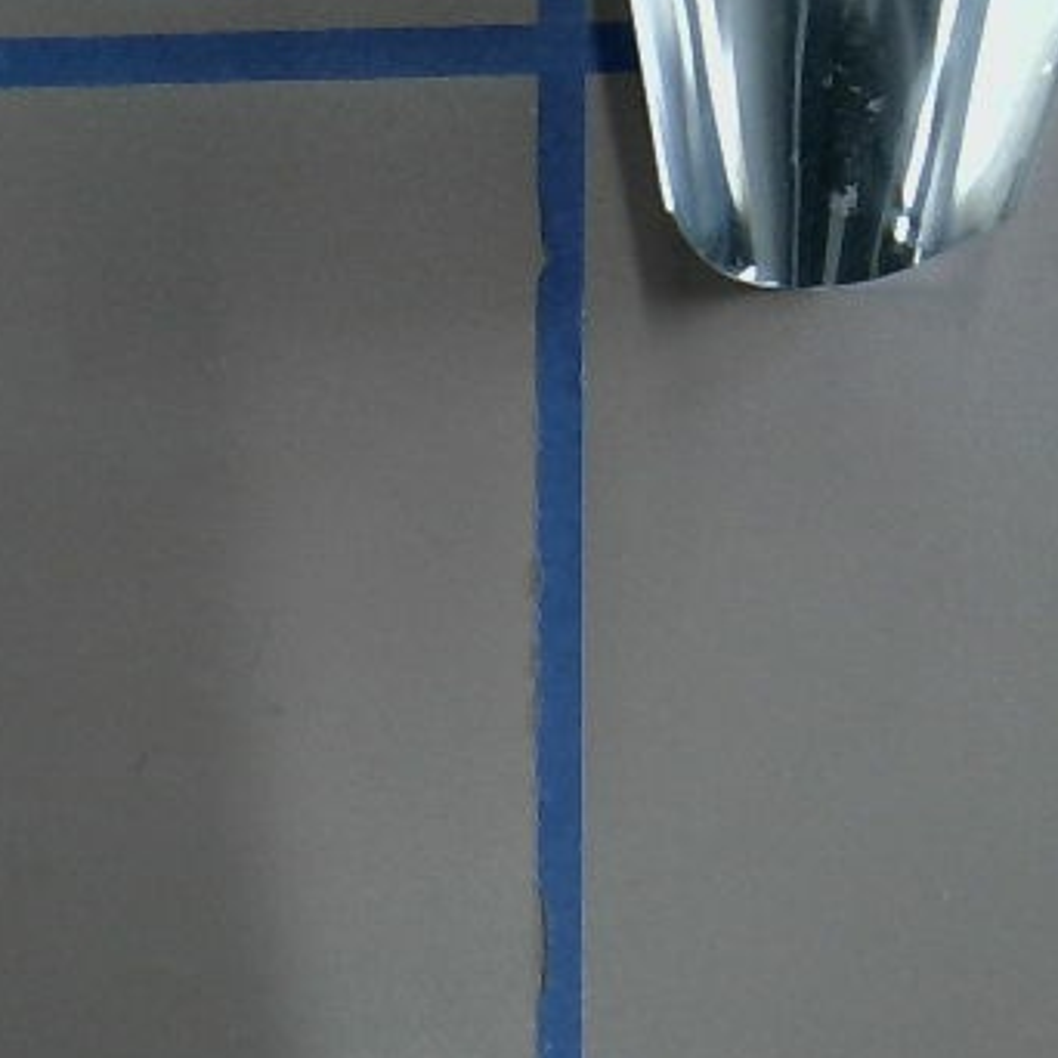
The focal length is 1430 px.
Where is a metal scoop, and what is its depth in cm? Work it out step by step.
Position in the image: (852, 41)
Opposite edges: (648, 86), (1053, 86)
Apparent span = 1053 - 648 = 405 px
Real span ≈ 7.9 cm
Distance from the camera = focal length * real span / apparent span = 1430 * 7.9 / 405 = 27.9 cm
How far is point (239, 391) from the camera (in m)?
0.310
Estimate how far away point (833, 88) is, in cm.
28.1
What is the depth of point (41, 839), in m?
0.323
